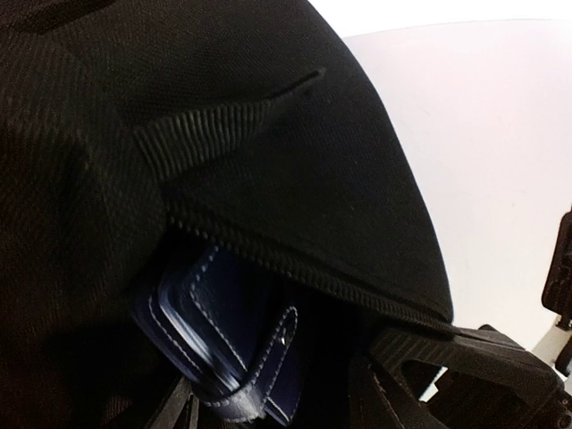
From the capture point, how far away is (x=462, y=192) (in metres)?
0.545

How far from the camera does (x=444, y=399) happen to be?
96 mm

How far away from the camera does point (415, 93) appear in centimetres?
58.5

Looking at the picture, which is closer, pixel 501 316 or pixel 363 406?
pixel 363 406

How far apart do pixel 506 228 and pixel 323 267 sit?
63.1 centimetres

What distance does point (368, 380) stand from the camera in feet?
0.246

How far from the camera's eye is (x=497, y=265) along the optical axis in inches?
19.99

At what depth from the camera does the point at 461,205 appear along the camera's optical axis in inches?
21.49

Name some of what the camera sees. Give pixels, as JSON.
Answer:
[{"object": "wallet", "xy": [224, 349]}]

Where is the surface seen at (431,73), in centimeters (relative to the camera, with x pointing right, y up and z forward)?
(33.5, 29.6, 56.6)

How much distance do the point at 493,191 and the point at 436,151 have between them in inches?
5.86

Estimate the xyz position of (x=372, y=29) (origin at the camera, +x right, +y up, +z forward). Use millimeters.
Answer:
(221, 424, 609)

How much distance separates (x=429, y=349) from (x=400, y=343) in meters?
0.010

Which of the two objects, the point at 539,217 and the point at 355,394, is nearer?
the point at 355,394

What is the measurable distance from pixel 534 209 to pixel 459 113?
25.6 cm

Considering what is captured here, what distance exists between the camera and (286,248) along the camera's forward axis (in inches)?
2.29

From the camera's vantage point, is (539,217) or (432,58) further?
(432,58)

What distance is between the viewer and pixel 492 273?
51.3 centimetres
